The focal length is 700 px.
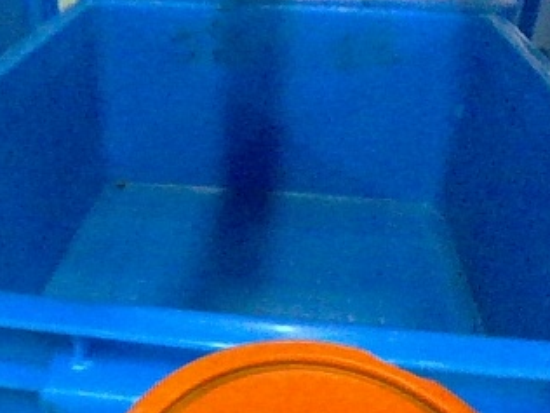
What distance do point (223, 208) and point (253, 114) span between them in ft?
0.27

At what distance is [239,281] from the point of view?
0.52 m

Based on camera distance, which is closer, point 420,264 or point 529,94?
point 529,94

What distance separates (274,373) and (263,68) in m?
0.54

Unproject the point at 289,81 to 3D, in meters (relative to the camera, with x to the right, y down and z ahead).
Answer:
(0.010, -0.102, 0.596)

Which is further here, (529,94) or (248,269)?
(248,269)

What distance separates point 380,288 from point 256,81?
203mm

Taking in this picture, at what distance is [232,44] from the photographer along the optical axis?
58.6 centimetres

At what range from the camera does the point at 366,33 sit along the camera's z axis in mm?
582

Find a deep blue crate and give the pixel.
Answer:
(141, 321)

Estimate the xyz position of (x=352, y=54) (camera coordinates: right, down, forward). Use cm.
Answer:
(6.0, -12.0, 58.8)

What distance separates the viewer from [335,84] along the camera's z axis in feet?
1.96

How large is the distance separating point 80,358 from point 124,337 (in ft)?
0.06

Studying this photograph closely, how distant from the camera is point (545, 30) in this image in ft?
2.78

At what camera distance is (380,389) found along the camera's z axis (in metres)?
0.07

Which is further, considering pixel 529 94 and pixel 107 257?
pixel 107 257

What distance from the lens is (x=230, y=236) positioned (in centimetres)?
57.1

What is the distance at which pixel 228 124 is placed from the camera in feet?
2.01
